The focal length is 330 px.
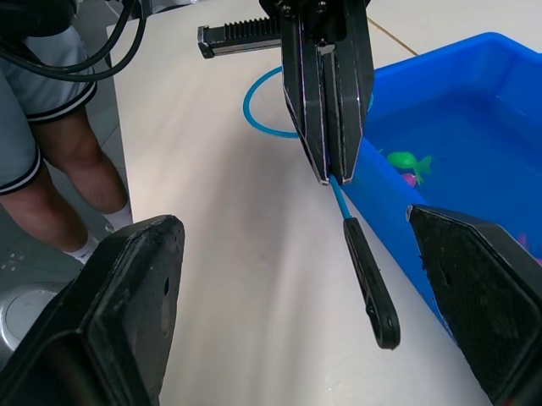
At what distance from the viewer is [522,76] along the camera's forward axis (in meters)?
0.30

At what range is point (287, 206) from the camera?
0.31 m

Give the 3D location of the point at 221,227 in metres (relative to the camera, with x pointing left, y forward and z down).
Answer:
(0.045, 0.305, 0.026)

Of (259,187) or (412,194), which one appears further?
(259,187)

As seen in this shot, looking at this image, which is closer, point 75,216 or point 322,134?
point 322,134

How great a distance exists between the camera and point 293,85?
129 millimetres

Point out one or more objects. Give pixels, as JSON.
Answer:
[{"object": "net", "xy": [340, 198]}]

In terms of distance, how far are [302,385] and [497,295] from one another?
0.19 metres

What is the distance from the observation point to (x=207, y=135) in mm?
388

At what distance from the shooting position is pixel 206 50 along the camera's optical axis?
18.1cm

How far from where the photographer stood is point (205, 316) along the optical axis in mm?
256

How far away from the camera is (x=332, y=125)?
0.410ft

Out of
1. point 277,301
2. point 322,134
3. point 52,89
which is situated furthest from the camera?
point 52,89

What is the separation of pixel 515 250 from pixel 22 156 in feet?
2.46

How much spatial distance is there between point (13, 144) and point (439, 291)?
712mm

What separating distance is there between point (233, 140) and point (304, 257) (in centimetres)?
16.7

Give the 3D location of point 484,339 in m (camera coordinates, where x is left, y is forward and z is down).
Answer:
(-0.043, 0.066, 0.028)

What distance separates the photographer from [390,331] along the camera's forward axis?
9.0 cm
